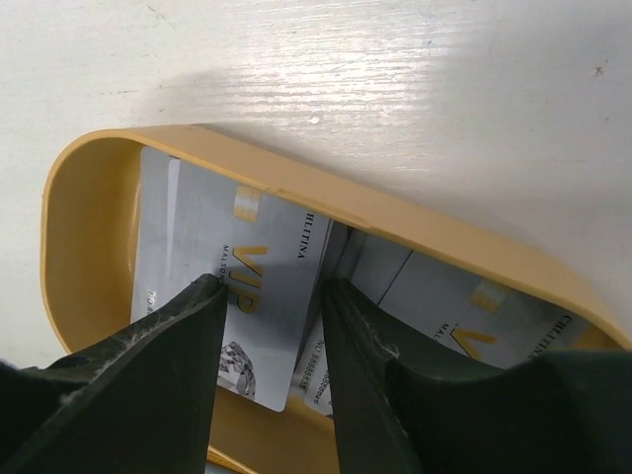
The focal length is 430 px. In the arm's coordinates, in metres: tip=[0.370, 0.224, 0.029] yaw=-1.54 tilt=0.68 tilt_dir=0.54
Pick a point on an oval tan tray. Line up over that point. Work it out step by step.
Oval tan tray: at (265, 441)
Going straight down, the gripper lands at: (274, 287)
Offset right in the picture ~ -0.001 m
Offset up in the picture ~ -0.060 m
Picture right, in the arm's axes = (cos(yaw), sin(yaw)) = (cos(-1.54), sin(-1.54)) = (0.031, -1.000)
Picture up, in the arm's axes = (-sin(yaw), cos(yaw)) = (1.000, 0.031)
Move = offset right * picture right + offset up * picture up = -0.001 * (0.031, -1.000) + (-0.060) * (1.000, 0.031) = (-0.060, -0.001) m
Target = tip + move = (0.370, 0.224) + (-0.060, -0.001) = (0.310, 0.223) m
Length of the move = sqrt((-0.060)**2 + (-0.001)**2) = 0.060 m
Lined up already (within 0.02 m)? 0.060 >= 0.02, so no
